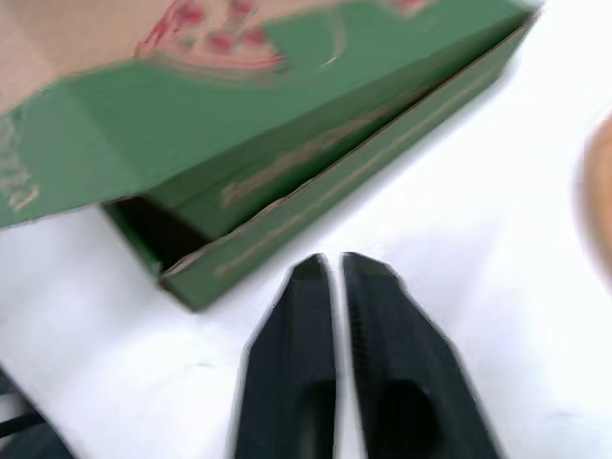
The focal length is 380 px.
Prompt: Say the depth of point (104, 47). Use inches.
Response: 4.4 inches.

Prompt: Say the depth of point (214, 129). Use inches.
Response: 4.0 inches.

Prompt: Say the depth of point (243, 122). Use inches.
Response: 4.1 inches.

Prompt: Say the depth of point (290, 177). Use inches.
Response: 5.3 inches.

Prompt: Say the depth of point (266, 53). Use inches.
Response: 4.9 inches.

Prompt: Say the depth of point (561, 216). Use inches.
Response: 6.9 inches.

